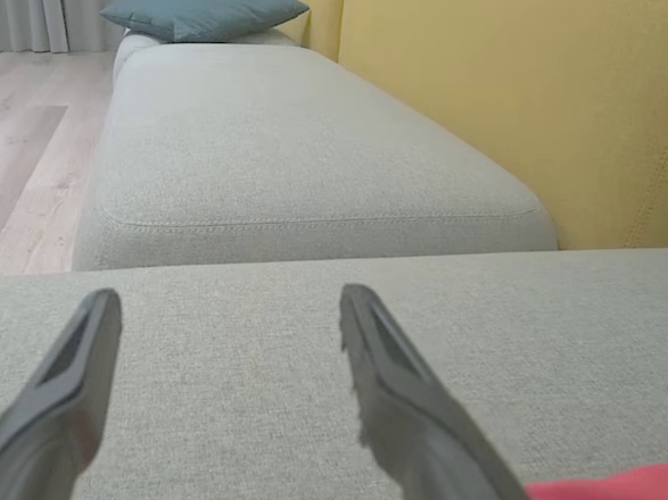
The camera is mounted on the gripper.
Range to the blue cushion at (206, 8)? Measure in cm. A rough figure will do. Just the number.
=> 155
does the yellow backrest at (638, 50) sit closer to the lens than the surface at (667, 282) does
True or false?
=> false
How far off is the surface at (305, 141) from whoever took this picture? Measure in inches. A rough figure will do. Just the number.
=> 28
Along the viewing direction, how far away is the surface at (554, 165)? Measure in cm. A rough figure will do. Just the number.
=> 77
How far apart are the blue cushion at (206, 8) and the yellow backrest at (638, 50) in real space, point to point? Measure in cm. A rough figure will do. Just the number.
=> 123
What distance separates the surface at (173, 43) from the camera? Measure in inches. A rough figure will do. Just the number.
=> 60
